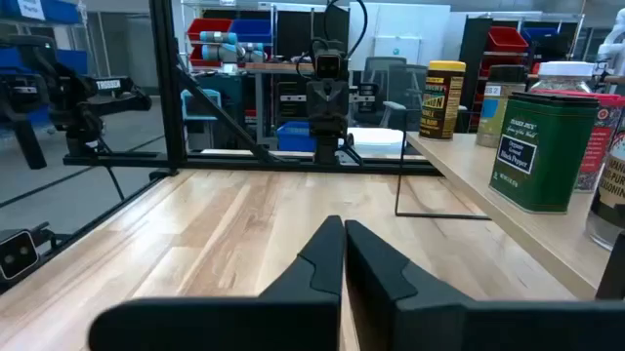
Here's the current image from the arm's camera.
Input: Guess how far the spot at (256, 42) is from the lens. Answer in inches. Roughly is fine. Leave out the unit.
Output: 140
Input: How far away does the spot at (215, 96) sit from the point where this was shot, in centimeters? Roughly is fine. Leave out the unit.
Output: 250
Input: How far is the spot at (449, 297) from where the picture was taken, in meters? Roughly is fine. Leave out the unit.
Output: 0.06
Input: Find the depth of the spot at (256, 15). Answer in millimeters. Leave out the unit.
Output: 3904
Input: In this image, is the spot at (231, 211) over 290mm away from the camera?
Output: yes
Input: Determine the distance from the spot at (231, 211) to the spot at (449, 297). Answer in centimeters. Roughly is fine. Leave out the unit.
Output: 53
